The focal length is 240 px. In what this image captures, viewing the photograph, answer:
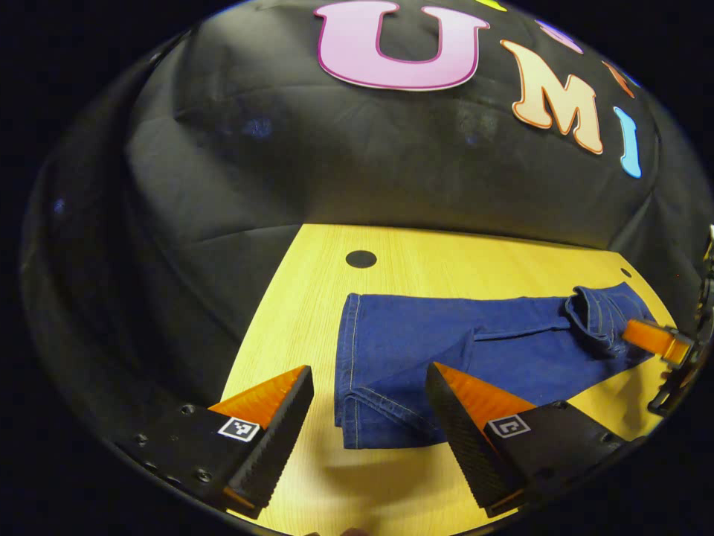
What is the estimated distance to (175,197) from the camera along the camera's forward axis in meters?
0.378

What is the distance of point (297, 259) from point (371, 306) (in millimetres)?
165

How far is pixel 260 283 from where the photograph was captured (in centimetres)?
55.9

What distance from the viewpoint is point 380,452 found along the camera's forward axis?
146mm

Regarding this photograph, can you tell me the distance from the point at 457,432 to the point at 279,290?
0.298 metres

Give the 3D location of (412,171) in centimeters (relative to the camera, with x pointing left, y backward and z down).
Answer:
(-9.7, -38.8, -19.7)

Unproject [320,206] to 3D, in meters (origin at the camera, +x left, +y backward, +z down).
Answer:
(0.072, -0.444, -0.135)

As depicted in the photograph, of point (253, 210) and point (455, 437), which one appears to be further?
point (253, 210)

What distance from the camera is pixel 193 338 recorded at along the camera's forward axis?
0.509 metres

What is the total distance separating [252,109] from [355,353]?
453mm

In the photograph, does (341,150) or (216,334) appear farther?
(216,334)

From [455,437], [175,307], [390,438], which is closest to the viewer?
[455,437]

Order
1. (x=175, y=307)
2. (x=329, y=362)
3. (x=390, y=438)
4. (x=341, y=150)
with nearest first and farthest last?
(x=390, y=438), (x=329, y=362), (x=341, y=150), (x=175, y=307)

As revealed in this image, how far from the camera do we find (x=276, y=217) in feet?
1.496

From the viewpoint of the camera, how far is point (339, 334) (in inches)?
10.40

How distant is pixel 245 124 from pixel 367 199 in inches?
11.19

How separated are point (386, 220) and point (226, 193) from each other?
1.090ft

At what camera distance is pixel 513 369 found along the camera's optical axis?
0.213 m

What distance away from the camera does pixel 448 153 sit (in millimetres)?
358

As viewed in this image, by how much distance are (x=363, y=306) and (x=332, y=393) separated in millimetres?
133

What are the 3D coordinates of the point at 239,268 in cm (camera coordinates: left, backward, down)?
(28.4, -52.8, 0.0)

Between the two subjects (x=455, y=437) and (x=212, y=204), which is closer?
(x=455, y=437)

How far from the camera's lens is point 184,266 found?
49.8cm
